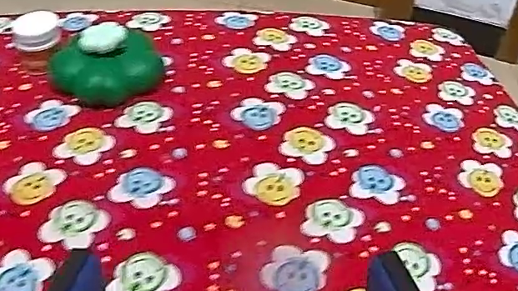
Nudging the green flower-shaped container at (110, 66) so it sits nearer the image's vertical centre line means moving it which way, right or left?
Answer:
right
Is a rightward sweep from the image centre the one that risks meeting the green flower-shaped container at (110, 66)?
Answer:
no
